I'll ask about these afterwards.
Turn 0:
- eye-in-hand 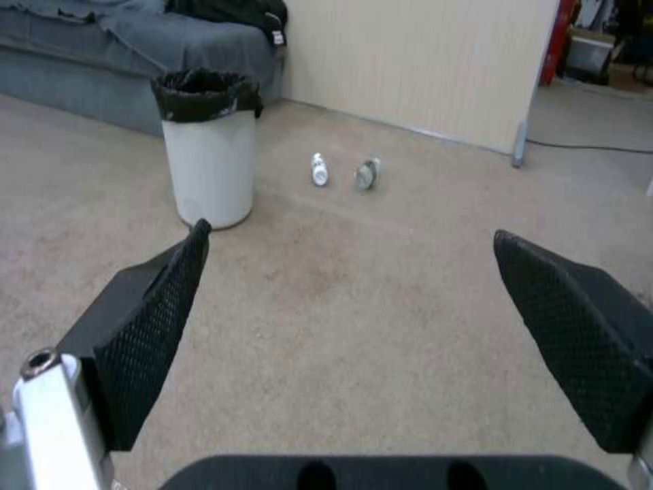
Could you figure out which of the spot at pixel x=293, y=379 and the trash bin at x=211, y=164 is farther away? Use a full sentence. Between the trash bin at x=211, y=164 and the spot at pixel x=293, y=379, the one that lies farther from the camera is the trash bin at x=211, y=164.
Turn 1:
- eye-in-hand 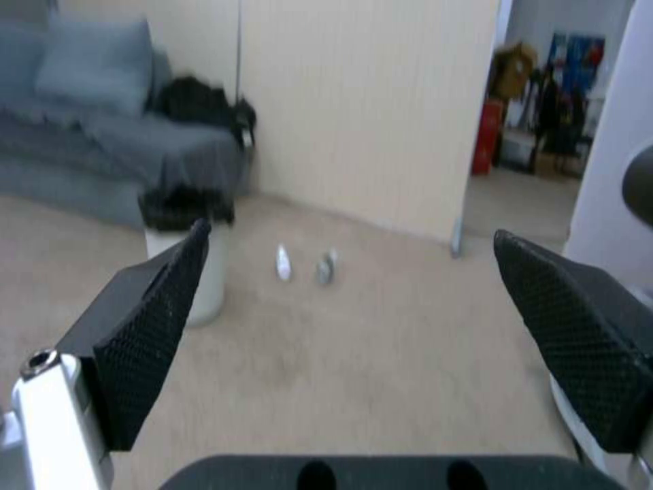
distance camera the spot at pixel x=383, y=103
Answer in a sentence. The distance between the camera and the spot at pixel x=383, y=103 comes out to 173.8 centimetres.
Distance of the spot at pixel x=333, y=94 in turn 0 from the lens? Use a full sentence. Along the camera's viewing axis, the spot at pixel x=333, y=94 in turn 0 is 177.7 centimetres out.
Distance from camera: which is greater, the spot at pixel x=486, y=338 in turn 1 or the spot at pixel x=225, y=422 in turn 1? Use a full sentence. Comparing the spot at pixel x=225, y=422 in turn 1 and the spot at pixel x=486, y=338 in turn 1, the more distant object is the spot at pixel x=486, y=338 in turn 1.
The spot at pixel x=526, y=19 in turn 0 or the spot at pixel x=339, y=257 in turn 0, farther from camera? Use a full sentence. Checking the spot at pixel x=526, y=19 in turn 0 against the spot at pixel x=339, y=257 in turn 0, the farther from the camera turns out to be the spot at pixel x=526, y=19 in turn 0.
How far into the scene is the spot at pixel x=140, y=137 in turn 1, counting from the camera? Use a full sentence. The distance between the lens and the spot at pixel x=140, y=137 in turn 1 is 132.8 centimetres.
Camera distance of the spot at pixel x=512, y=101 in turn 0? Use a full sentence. The depth at the spot at pixel x=512, y=101 in turn 0 is 144.6 centimetres.
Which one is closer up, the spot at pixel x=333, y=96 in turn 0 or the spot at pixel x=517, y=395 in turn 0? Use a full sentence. Of the spot at pixel x=517, y=395 in turn 0 and the spot at pixel x=333, y=96 in turn 0, the one nearer the lens is the spot at pixel x=517, y=395 in turn 0.
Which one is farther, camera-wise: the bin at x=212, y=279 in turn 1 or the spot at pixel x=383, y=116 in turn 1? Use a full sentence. For the bin at x=212, y=279 in turn 1 versus the spot at pixel x=383, y=116 in turn 1, the deeper object is the spot at pixel x=383, y=116 in turn 1.
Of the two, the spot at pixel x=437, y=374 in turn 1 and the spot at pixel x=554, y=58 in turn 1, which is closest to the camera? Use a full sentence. When the spot at pixel x=437, y=374 in turn 1 and the spot at pixel x=554, y=58 in turn 1 are compared by distance to the camera, the closer is the spot at pixel x=437, y=374 in turn 1.
